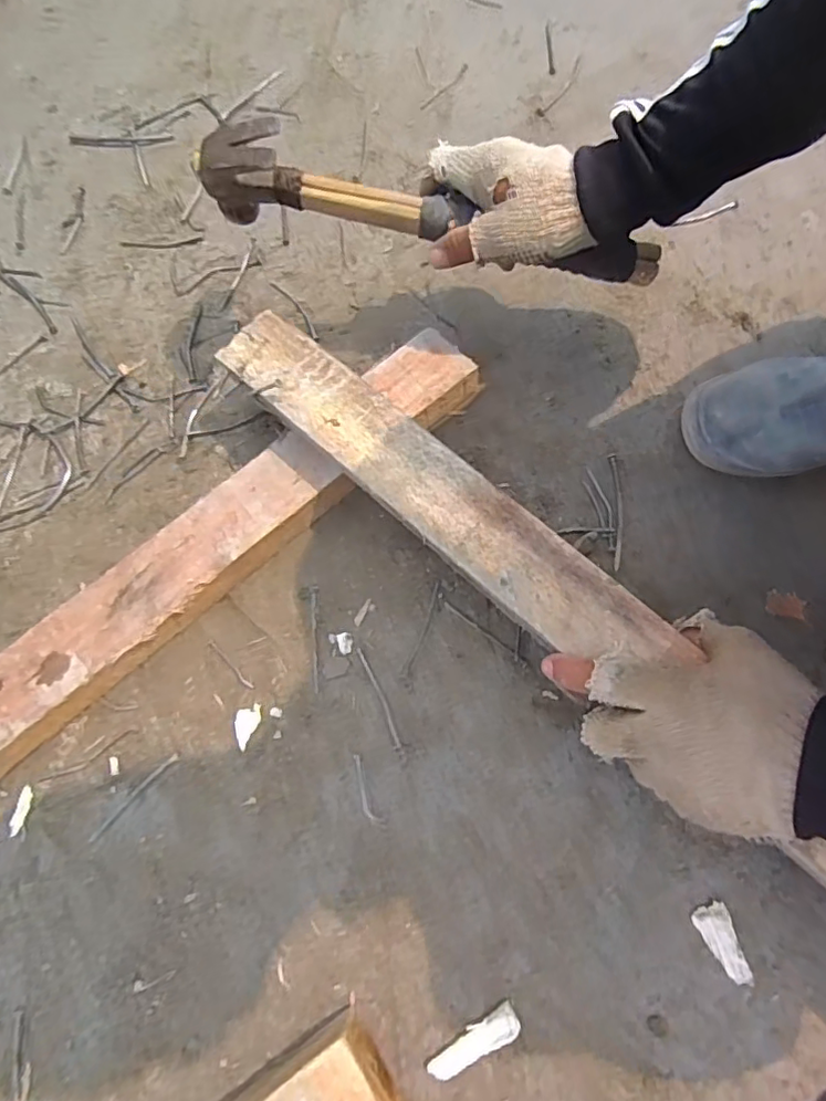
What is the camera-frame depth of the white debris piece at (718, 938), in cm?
41.5
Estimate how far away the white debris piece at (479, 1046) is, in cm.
39.3
